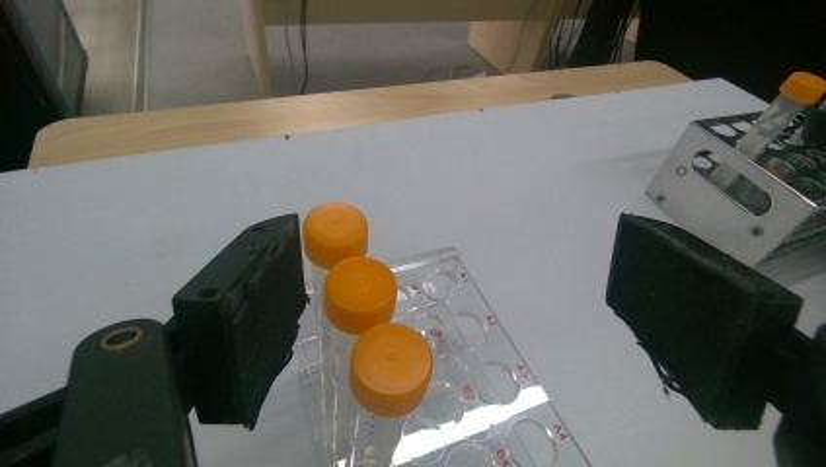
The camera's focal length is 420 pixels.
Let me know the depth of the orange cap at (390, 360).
About 10 cm

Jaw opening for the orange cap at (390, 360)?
About 2 cm

